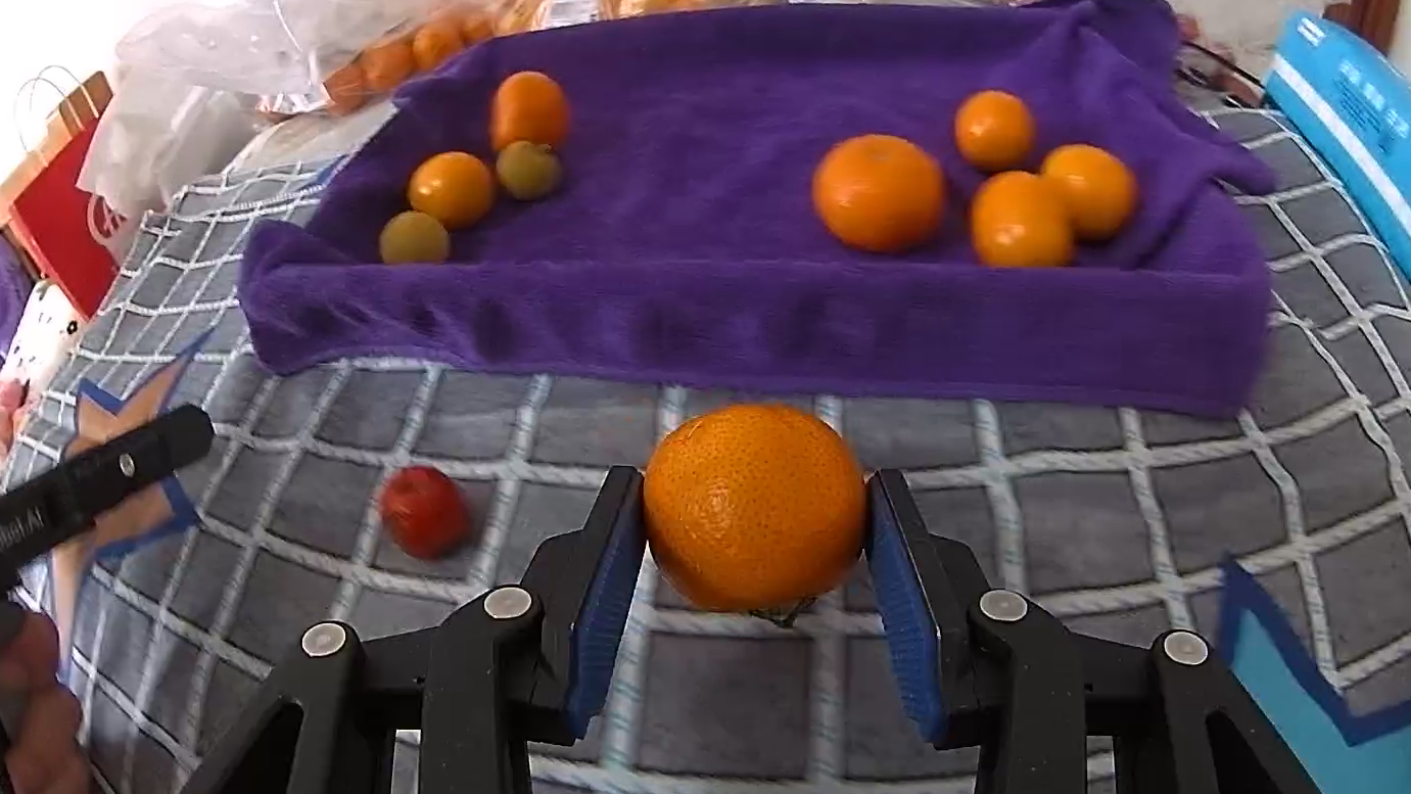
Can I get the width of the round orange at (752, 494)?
Around 3.7 cm.
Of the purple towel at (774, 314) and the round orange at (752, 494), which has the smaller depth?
The round orange.
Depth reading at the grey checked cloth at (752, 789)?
Around 9.8 cm.
